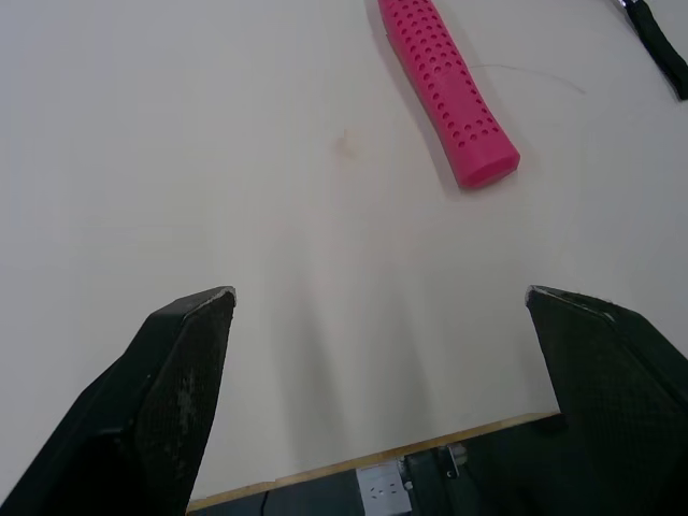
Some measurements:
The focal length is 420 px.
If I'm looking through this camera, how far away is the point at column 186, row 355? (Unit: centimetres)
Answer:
Approx. 7.1cm.
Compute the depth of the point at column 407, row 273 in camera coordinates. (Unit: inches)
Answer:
Approx. 6.4in.
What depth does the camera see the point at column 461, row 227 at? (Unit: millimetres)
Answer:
Approx. 166mm.
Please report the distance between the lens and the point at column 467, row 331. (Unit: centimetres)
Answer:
Approx. 15.4cm.
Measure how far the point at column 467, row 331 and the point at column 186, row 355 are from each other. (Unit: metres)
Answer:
Approx. 0.110m.
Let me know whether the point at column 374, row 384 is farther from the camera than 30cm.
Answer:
Nope.
